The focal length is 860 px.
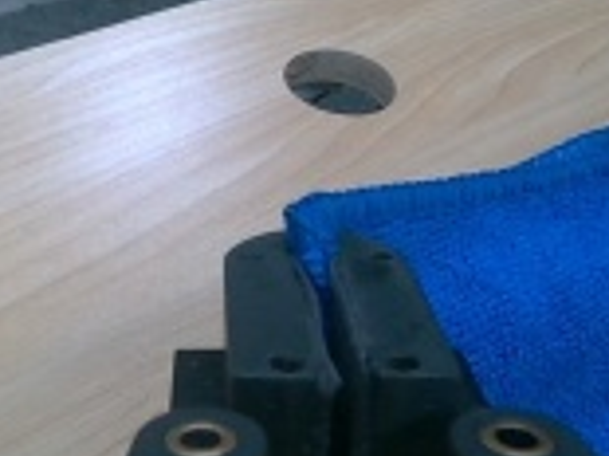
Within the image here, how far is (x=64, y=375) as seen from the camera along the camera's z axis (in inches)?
9.65

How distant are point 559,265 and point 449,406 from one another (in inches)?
2.65

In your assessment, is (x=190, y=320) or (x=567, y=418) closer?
(x=567, y=418)

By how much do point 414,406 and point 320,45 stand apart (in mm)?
337

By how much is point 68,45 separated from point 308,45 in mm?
109

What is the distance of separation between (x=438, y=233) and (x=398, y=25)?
31.6 centimetres

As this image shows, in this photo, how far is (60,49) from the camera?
363mm

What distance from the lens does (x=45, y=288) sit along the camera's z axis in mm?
267

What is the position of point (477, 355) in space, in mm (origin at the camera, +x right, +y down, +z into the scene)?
(24, 18, 121)

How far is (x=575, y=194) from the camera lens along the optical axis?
0.155 m

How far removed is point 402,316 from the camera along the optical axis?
0.087 metres

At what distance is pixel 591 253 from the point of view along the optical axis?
15.0cm

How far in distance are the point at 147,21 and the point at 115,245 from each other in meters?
0.144

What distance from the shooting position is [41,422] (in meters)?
0.232

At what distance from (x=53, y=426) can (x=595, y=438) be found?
15.1 cm

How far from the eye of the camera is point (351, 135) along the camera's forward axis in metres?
0.353

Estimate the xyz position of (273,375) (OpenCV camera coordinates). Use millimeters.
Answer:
(-3, 13, 77)

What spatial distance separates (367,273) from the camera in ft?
0.320

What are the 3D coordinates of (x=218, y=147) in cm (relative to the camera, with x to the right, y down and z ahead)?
(-3.4, -3.1, 33.3)
